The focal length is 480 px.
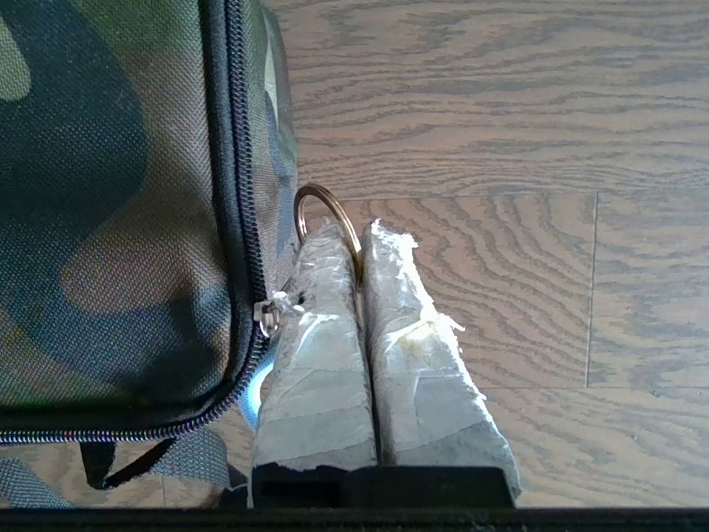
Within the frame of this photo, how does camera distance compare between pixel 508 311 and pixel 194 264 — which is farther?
pixel 508 311

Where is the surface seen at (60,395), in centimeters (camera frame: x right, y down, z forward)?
(-10.9, 4.8, 16.8)

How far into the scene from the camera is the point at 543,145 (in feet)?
1.067

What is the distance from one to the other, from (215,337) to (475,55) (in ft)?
0.847

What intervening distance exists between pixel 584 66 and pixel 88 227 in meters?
0.310

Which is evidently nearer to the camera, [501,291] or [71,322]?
[71,322]

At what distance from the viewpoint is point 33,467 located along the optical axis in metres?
0.354

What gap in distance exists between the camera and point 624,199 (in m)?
0.329

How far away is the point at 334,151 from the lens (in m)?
0.326

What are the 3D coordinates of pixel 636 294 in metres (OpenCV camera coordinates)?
(0.188, 0.019, 0.337)

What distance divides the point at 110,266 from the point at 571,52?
0.306 metres

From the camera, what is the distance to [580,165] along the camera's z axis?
327mm

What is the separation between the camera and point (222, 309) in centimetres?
15.9

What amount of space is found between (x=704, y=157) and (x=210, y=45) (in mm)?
322

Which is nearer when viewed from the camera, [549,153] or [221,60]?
[221,60]

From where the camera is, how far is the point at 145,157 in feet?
0.479

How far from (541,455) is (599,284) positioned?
127mm

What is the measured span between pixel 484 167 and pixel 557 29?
0.096 metres

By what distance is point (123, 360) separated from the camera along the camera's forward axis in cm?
16.3

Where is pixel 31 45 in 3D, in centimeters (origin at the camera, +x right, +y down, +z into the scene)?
(-9.8, -6.7, 13.7)

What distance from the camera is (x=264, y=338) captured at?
0.166 meters
